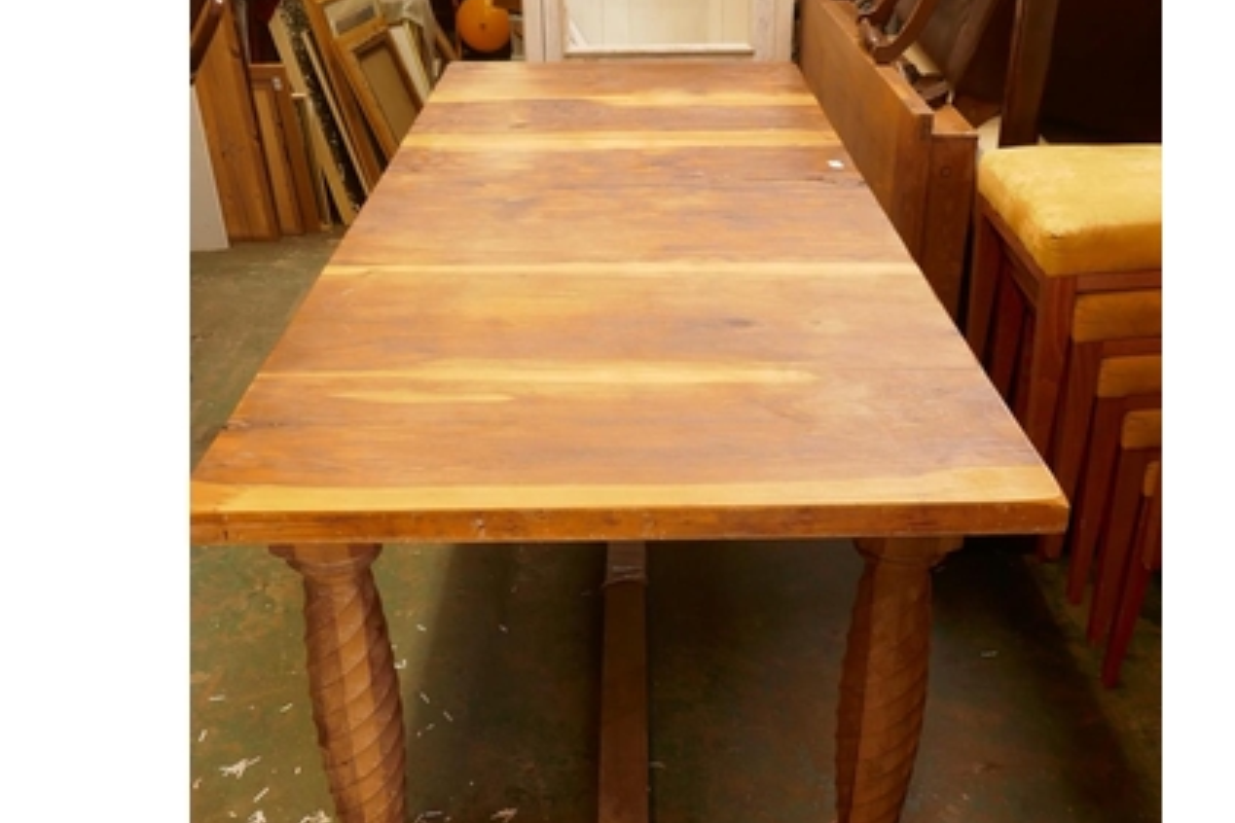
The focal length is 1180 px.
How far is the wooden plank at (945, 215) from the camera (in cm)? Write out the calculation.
Opposite edges: (957, 111), (941, 302)
True span ≈ 34.8 cm
Span in the image = √((957 - 941)² + (302 - 111)²) = 192 px
Depth = focal length × true span / span in the image = 1180 × 34.8 / 192 = 213.9 cm
